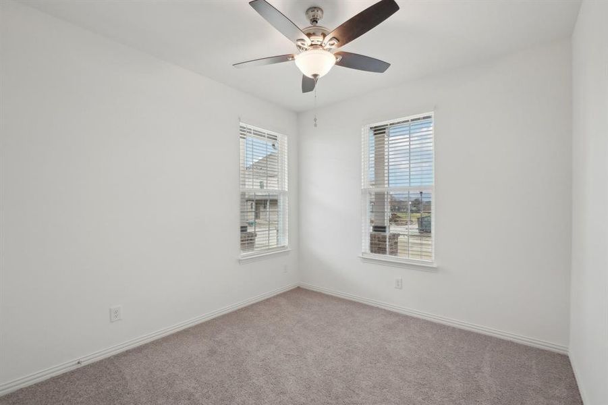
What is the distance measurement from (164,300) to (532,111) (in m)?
3.66

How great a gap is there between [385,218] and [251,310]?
1.88 metres

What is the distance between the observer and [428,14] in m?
2.02

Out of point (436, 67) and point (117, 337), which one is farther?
point (436, 67)

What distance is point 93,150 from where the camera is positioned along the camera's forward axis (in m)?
2.26

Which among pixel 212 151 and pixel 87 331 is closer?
pixel 87 331

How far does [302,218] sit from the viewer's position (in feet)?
13.6

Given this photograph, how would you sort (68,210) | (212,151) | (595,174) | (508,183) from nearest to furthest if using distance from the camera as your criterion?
(595,174)
(68,210)
(508,183)
(212,151)

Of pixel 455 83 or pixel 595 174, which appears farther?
pixel 455 83

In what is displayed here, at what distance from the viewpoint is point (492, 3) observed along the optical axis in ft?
6.30

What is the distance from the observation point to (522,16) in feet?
6.73

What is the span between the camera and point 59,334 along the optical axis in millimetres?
2090

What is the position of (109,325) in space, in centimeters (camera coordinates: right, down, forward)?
(-157, 99, 234)

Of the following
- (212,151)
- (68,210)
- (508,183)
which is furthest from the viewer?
(212,151)

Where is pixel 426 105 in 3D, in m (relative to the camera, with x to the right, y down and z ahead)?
(1.28, -1.01, 3.03)

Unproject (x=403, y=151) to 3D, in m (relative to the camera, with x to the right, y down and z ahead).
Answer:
(1.11, -0.57, 3.22)

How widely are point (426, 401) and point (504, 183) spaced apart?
1.91 m

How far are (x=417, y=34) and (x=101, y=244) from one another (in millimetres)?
2985

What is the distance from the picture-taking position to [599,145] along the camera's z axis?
156cm

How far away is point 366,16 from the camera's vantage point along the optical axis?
5.20ft

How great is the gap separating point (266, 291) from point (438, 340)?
2040 mm

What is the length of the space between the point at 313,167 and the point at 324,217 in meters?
0.71

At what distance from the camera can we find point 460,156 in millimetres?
2818
